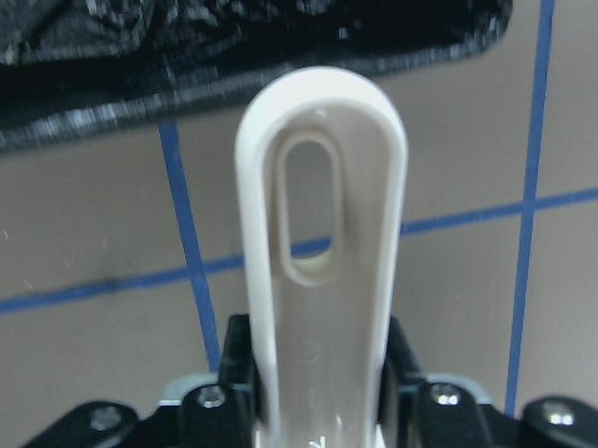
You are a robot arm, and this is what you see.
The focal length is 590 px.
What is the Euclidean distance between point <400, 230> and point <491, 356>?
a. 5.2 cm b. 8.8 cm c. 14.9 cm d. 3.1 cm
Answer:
c
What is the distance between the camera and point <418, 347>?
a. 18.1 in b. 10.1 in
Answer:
a
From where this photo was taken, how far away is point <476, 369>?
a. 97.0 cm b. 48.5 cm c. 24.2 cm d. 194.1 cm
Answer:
b
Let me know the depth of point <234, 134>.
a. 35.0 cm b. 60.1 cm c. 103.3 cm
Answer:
a
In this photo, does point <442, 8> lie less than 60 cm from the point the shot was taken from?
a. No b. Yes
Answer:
b
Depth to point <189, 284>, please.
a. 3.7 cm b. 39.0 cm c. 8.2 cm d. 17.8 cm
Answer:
b
